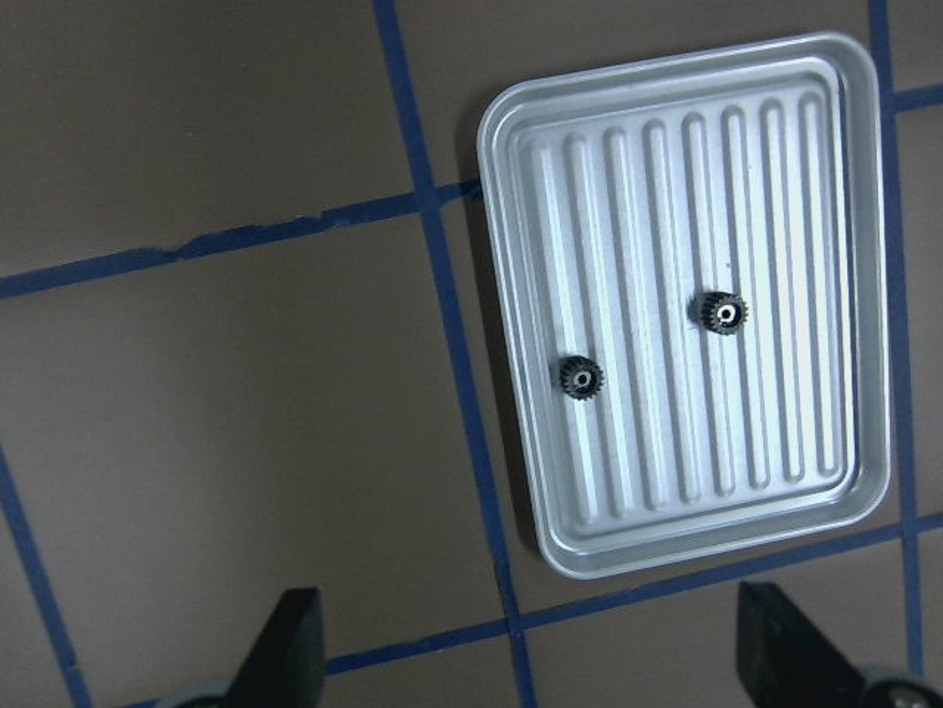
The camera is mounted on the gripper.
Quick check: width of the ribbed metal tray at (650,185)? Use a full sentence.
The real-world width of the ribbed metal tray at (650,185) is close to 20.2 cm.

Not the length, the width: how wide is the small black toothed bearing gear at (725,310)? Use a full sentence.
The width of the small black toothed bearing gear at (725,310) is 2.4 cm.

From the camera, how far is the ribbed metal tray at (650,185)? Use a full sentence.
The depth of the ribbed metal tray at (650,185) is 34.5 cm.

